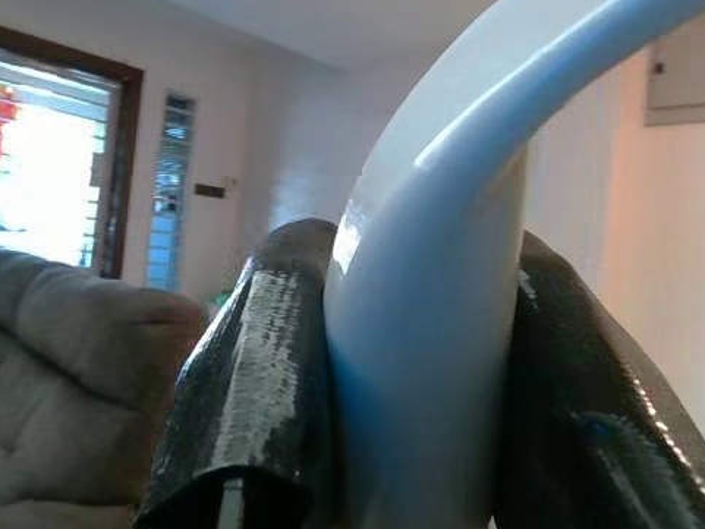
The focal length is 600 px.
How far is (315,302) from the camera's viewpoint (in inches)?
2.65

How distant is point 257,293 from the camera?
6.8 cm

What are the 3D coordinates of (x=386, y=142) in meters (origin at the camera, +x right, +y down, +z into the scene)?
(0.004, -0.014, 0.068)

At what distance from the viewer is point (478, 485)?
7.0 centimetres

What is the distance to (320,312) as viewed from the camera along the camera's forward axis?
6.6 cm

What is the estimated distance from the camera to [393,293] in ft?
0.194

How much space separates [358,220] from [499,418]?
0.027 m

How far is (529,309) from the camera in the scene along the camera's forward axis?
6.6cm

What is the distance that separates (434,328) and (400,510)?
0.024 metres

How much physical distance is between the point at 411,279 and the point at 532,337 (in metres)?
0.016

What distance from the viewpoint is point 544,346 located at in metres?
0.063

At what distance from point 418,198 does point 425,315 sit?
0.46 inches

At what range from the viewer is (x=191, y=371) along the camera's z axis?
0.064 meters

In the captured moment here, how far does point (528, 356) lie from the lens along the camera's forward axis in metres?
0.063

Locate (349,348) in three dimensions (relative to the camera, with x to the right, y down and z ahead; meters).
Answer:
(0.000, 0.009, 0.062)

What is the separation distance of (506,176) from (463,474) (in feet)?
0.111

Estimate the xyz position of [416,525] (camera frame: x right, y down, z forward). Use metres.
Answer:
(0.007, 0.030, 0.070)
